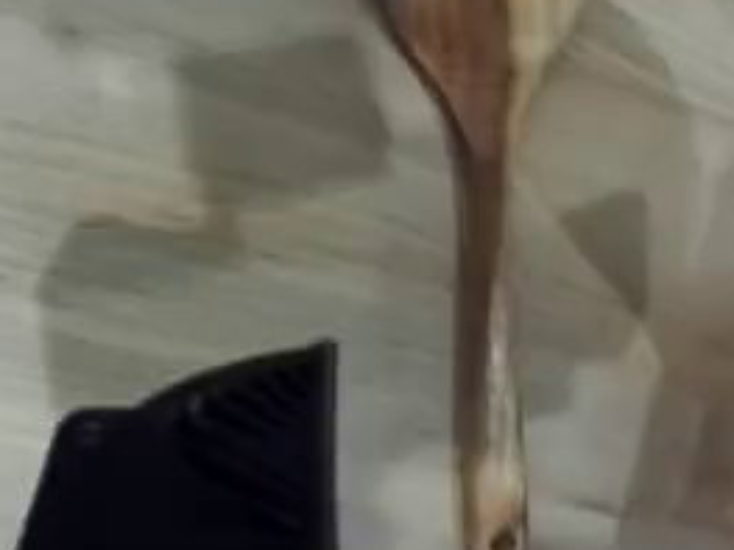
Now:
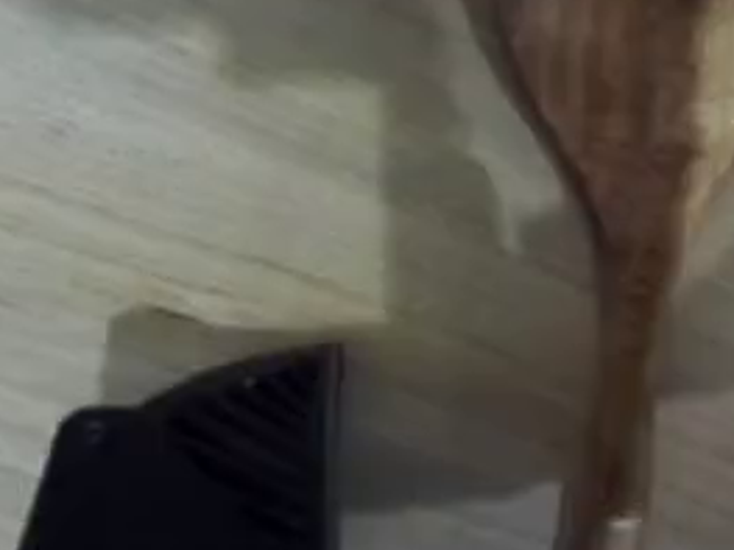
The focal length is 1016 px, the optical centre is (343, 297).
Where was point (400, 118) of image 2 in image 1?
[319, 68]
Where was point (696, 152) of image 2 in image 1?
[516, 73]
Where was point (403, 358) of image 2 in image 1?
[338, 233]
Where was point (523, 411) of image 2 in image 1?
[422, 262]
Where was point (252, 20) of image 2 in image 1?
[214, 10]
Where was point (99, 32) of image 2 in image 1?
[112, 27]
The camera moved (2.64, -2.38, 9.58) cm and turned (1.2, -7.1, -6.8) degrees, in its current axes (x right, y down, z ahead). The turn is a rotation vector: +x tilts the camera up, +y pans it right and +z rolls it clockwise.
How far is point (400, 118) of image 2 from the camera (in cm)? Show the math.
Same point in image 1: (319, 68)
Lens distortion: small
Without the rotation = (319, 68) rotated by (-1.2, 7.1, 6.8) degrees = (471, 95)
Parallax in x = 471 − 400 = 71 px
Pixels from centre = 471 − 343 = 128 px
Depth = (focal length × move right − pixels from centre × move ahead) ÷ parallax = (1016 × 2.64 − 128 × 9.58) ÷ 71 = (2682.24 − 1226.24) ÷ 71 = 1456 ÷ 71 = 20.5 cm
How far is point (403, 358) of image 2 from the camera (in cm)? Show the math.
Same point in image 1: (338, 233)
Lens distortion: small
Without the rotation = (338, 233) rotated by (-1.2, 7.1, 6.8) degrees = (471, 261)
Parallax in y = 261 − 358 = -97 px
Pixels from centre = 261 − 297 = -36 px
Depth = (focal length × move down − pixels from centre × move ahead) ÷ parallax = (1016 × (-2.38) − (-36) × 9.58) ÷ (-97) = (-2418.08 − (-344.88)) ÷ (-97) = -2073.2 ÷ (-97) = 21.4 cm
